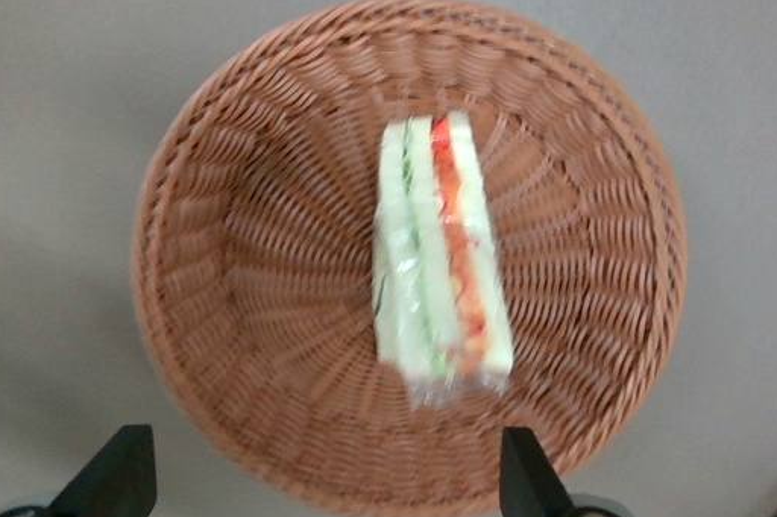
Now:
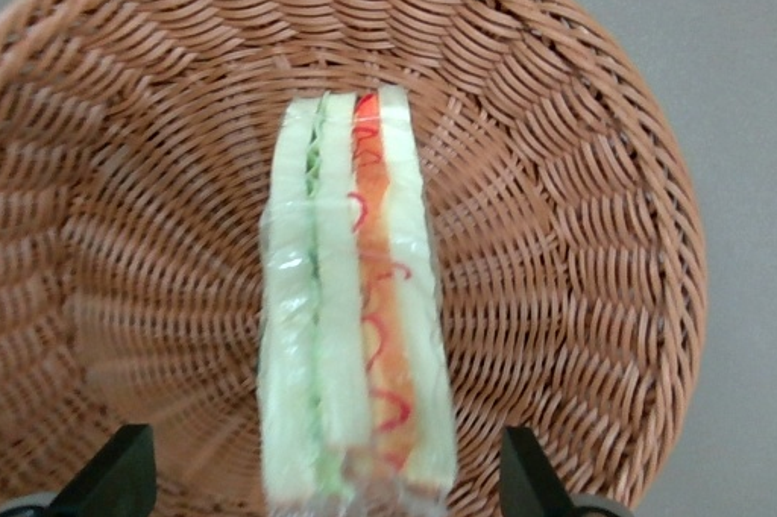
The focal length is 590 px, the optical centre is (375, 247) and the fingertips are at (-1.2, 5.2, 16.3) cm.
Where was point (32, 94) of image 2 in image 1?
[217, 133]
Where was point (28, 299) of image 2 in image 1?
[204, 271]
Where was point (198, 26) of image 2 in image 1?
[321, 79]
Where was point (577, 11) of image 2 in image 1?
[587, 60]
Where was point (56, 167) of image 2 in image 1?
[224, 179]
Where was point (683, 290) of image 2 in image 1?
[669, 248]
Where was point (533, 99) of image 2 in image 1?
[557, 117]
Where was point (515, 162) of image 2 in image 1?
[546, 160]
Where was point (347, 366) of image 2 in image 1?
[443, 300]
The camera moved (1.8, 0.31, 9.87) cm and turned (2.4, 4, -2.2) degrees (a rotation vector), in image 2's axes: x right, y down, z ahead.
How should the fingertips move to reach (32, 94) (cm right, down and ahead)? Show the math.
In image 1: (217, 133)
Lens distortion: small
Without the rotation = (217, 133) rotated by (-2.4, -4, 2.2) degrees = (177, 149)
Parallax in x = 177 − 32 = 145 px
Pixels from centre = 177 − 375 = -198 px
Depth = (focal length × move right − pixels from centre × move ahead) / parallax = (590 × 1.8 − (-198) × 9.87) / 145 = (1062 − (-1954.26)) / 145 = 3016.26 / 145 = 20.8 cm
Right of the camera = (x − centre x) × depth / focal length = (32 − 375) × 20.8 / 590 = -12.1 cm
Down from the camera = (y − centre y) × depth / focal length = (94 − 247) × 20.8 / 590 = -5.4 cm
From the fingertips = (right, down, depth) − fingertips = (-12.1, -5.4, 20.8) − (-1.2, 5.2, 16.3) = (-10.9, -10.6, 4.5) cm
Is that point where the fingertips would close? no
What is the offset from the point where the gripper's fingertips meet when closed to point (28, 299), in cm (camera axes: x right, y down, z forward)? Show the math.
In image 1: (204, 271)
Lens distortion: small
Without the rotation = (204, 271) rotated by (-2.4, -4, 2.2) degrees = (157, 289)
Parallax in x = 157 − 28 = 129 px
Pixels from centre = 157 − 375 = -218 px
Depth = (focal length × move right − pixels from centre × move ahead) / parallax = (590 × 1.8 − (-218) × 9.87) / 129 = (1062 − (-2151.66)) / 129 = 3213.66 / 129 = 24.9 cm
Right of the camera ≈ -14.8 cm
Down from the camera ≈ 2.2 cm
From the fingertips = (right, down, depth) − fingertips = (-14.8, 2.2, 24.9) − (-1.2, 5.2, 16.3) = (-13.6, -3.0, 8.6) cm
Is that point where the fingertips would close? no
